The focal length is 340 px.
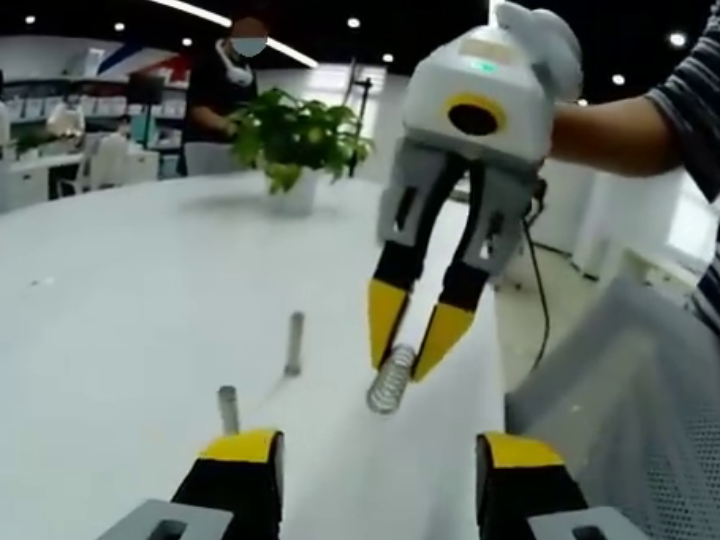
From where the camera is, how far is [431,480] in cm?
19.4

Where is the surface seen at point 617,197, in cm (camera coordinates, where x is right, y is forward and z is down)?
(353.7, 355.5, -105.0)

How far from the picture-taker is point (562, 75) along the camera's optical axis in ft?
0.350

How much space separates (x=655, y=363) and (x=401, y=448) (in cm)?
21.3

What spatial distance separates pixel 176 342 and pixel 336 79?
5.322 metres

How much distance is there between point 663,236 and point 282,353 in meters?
4.538

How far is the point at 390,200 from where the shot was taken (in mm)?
180

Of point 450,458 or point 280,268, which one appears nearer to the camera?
point 450,458

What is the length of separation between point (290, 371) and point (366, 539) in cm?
16.6

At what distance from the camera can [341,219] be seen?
89.9 centimetres

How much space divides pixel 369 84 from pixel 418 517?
2411 millimetres

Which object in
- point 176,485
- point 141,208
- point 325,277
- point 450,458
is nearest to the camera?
point 176,485

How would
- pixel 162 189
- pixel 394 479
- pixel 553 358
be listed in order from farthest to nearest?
pixel 162 189
pixel 553 358
pixel 394 479

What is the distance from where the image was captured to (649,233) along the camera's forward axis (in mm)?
3025

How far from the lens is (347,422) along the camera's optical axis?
0.240 m

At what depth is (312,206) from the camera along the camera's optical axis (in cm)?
88.6

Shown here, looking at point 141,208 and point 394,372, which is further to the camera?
point 141,208

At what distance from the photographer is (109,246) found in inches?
18.54

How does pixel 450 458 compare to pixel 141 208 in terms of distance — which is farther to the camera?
pixel 141 208

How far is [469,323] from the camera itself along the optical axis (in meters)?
0.164

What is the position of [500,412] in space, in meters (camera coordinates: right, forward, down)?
(0.128, 0.269, 0.131)

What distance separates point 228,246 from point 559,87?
55.1cm

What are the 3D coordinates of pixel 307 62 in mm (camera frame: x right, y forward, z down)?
(-892, 4594, -3310)
